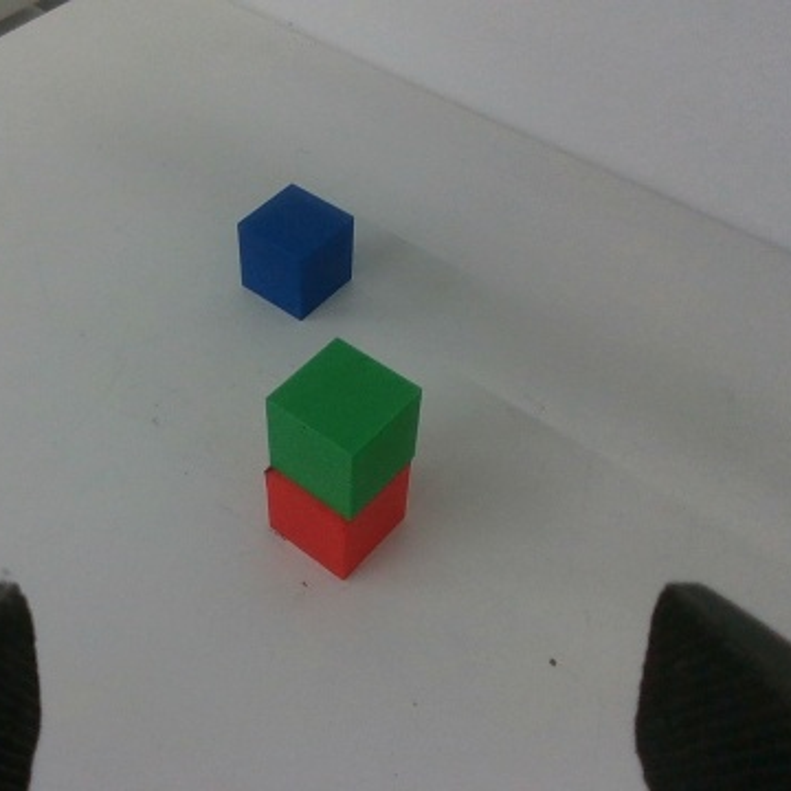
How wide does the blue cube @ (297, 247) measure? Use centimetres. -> roughly 7.7 centimetres
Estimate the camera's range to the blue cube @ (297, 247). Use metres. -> The blue cube @ (297, 247) sits about 0.567 metres away.
